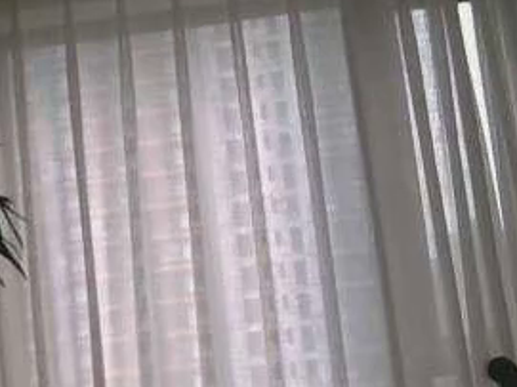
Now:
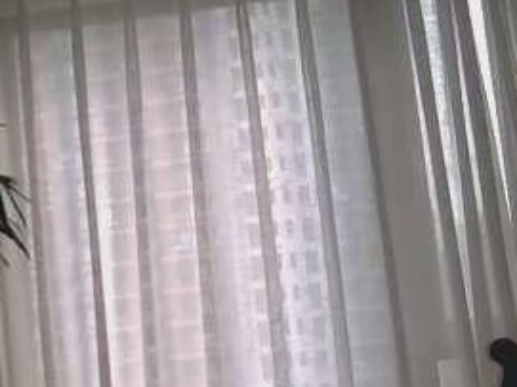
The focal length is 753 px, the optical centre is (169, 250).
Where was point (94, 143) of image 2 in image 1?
[85, 156]
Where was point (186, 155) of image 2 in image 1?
[177, 166]
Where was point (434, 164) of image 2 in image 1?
[427, 179]
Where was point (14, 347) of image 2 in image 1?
[8, 366]
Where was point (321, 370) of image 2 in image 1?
[313, 382]
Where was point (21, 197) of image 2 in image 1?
[16, 216]
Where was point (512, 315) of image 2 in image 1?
[507, 333]
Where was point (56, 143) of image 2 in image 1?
[50, 160]
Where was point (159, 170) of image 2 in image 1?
[150, 181]
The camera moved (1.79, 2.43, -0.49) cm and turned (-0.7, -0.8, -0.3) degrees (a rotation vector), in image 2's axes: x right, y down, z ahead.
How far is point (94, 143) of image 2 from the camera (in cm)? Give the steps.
Same point in image 1: (85, 156)
Lens distortion: small
Corrected for the turn = (85, 156) rotated by (0.7, 0.8, 0.3) degrees = (96, 146)
Parallax in y = 146 - 143 = 3 px, too small to triangulate
Estimated depth: about 249.7 cm
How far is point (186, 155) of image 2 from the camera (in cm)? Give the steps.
Same point in image 1: (177, 166)
Lens distortion: small
Corrected for the turn = (177, 166) rotated by (0.7, 0.8, 0.3) degrees = (188, 157)
Parallax in x = 188 - 186 = 2 px, too small to triangulate
Estimated depth: about 245.6 cm
